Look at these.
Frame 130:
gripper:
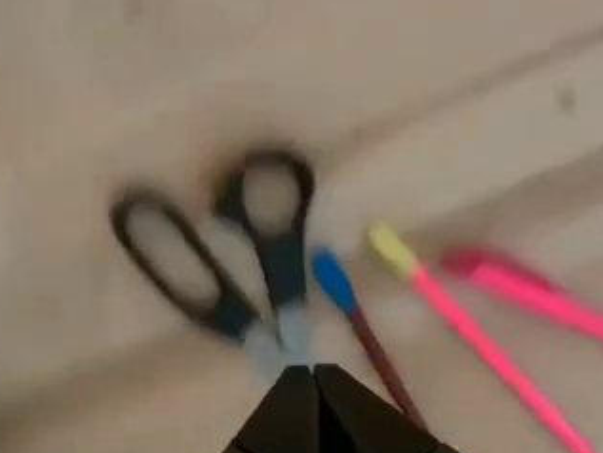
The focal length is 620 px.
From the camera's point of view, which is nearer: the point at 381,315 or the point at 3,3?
point at 3,3

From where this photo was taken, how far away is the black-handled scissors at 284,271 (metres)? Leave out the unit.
0.256

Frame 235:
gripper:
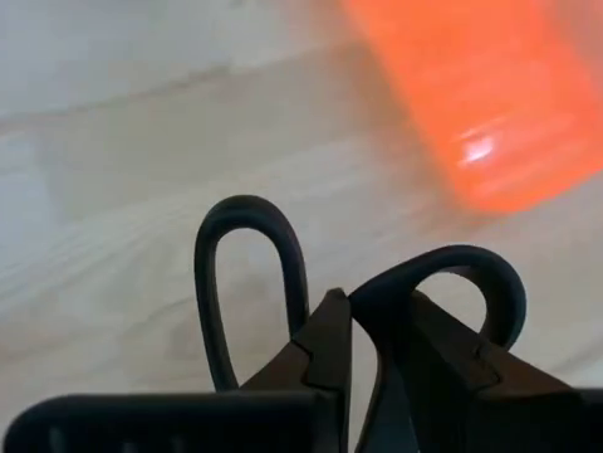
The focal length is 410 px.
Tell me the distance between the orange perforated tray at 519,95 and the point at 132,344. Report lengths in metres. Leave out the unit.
0.230

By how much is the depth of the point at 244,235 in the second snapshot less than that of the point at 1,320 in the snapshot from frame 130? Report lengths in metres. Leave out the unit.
0.058

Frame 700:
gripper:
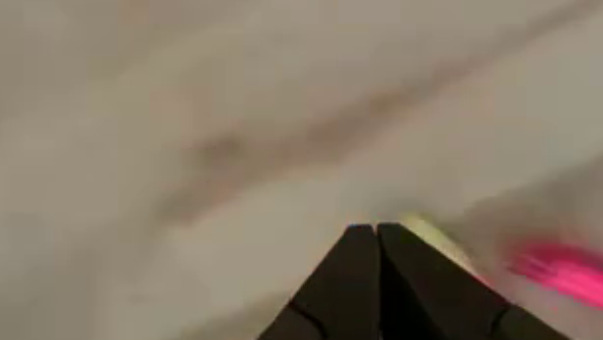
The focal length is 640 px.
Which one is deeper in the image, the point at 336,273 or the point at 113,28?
point at 113,28

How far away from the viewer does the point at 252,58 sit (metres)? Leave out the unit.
0.210

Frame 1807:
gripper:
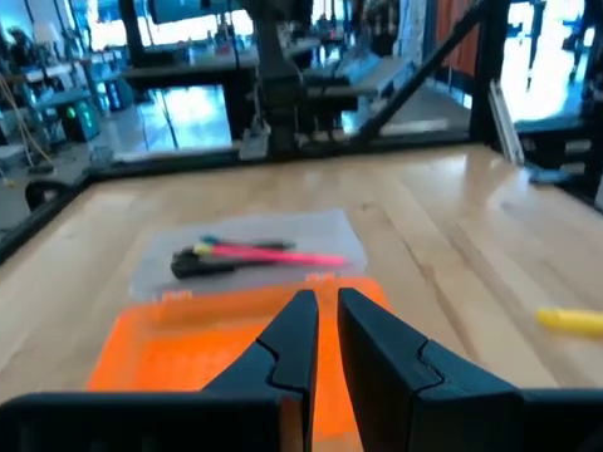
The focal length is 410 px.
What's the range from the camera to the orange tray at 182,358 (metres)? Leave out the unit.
0.317

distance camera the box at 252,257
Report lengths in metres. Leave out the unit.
0.413

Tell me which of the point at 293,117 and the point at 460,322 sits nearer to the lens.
point at 460,322

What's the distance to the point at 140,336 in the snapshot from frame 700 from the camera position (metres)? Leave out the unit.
0.233

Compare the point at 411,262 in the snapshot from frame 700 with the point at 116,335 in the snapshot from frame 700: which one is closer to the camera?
point at 411,262 in the snapshot from frame 700

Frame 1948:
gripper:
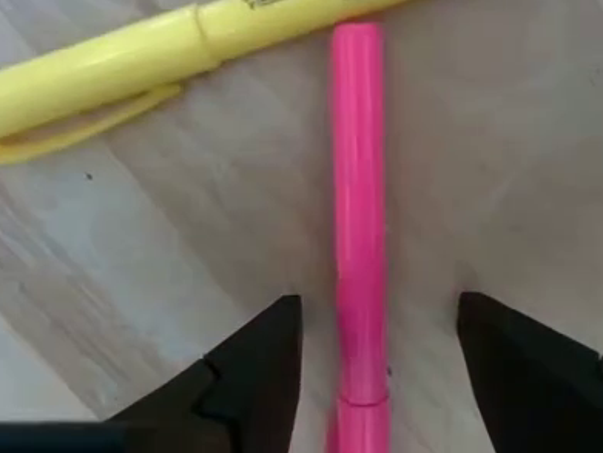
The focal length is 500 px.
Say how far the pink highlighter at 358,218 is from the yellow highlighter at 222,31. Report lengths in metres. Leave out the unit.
0.040

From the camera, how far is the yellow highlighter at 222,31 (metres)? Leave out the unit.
0.085

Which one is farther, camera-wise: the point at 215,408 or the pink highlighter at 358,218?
pink highlighter at 358,218

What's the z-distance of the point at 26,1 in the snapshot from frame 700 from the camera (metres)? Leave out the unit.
0.219

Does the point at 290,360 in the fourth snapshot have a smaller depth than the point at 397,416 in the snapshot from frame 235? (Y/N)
Y

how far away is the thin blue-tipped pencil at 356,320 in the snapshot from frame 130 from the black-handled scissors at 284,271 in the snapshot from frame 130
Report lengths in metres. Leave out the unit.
0.038

